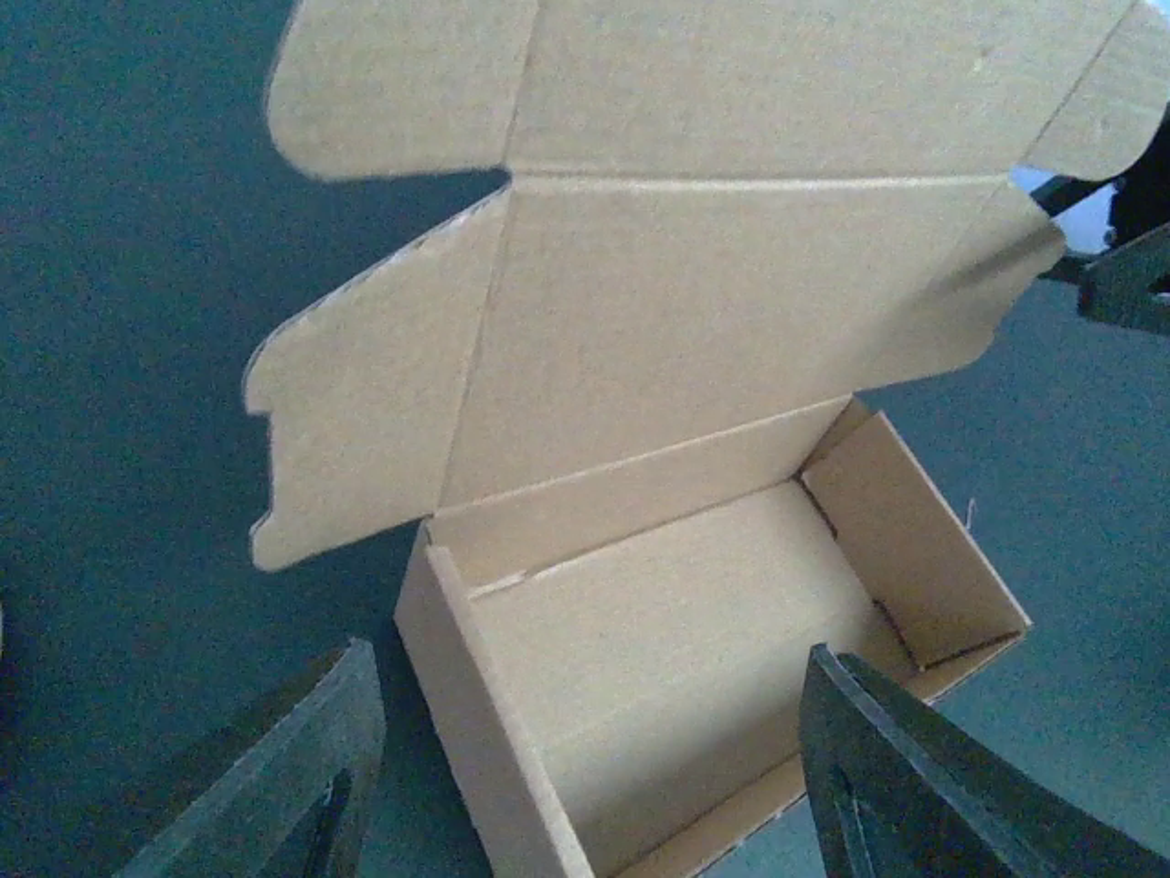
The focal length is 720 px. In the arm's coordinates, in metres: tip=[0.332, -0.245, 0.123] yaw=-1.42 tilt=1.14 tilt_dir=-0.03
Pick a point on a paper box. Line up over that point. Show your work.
Paper box: at (757, 220)
Spot straight below the gripper: (427, 833)
Error right in the image ≈ 0.033 m
Error up in the image ≈ 0.102 m
Image right, in the arm's axes = (cos(yaw), sin(yaw)) = (cos(-1.42), sin(-1.42)) = (0.150, -0.989)
Image up, in the arm's axes = (-sin(yaw), cos(yaw)) = (0.989, 0.150)
Move = error right * image right + error up * image up = 0.033 * (0.150, -0.989) + 0.102 * (0.989, 0.150) = (0.106, -0.017) m
Goal = tip + move = (0.332, -0.245) + (0.106, -0.017) = (0.438, -0.262) m
Length of the move = sqrt(0.106^2 + (-0.017)^2) = 0.107 m
Already lined up (within 0.02 m)? 0.107 >= 0.02, so no
